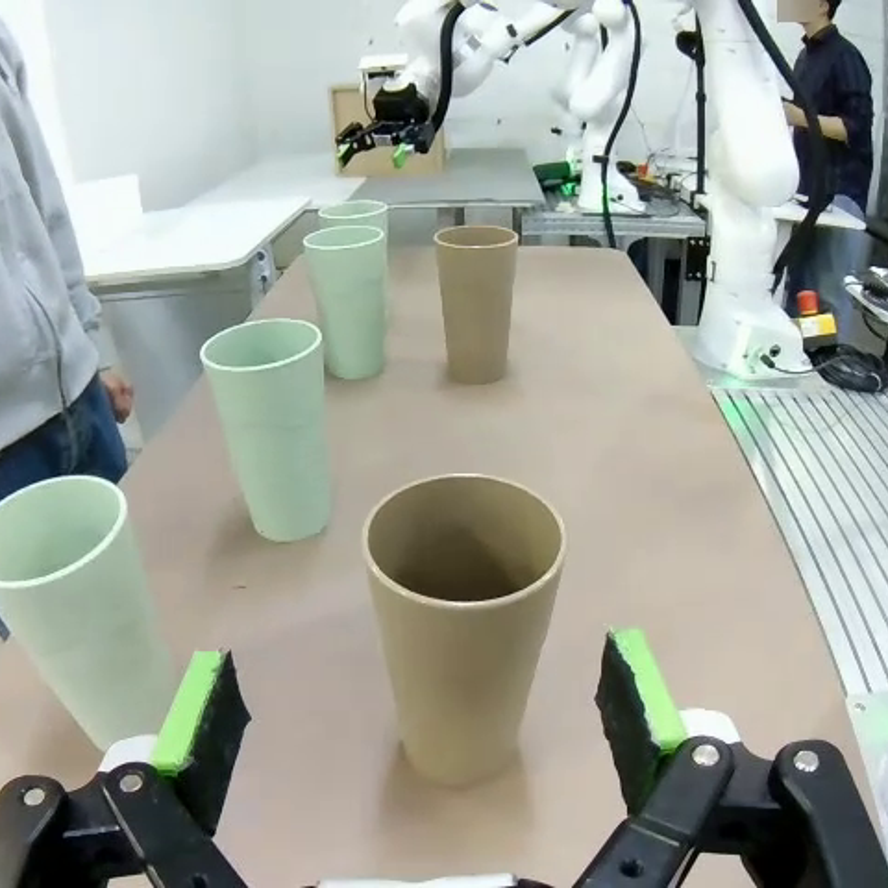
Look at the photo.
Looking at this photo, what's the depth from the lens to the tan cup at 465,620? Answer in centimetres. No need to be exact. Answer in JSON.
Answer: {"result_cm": 25}
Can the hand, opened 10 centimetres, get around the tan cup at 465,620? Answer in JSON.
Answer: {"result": true}
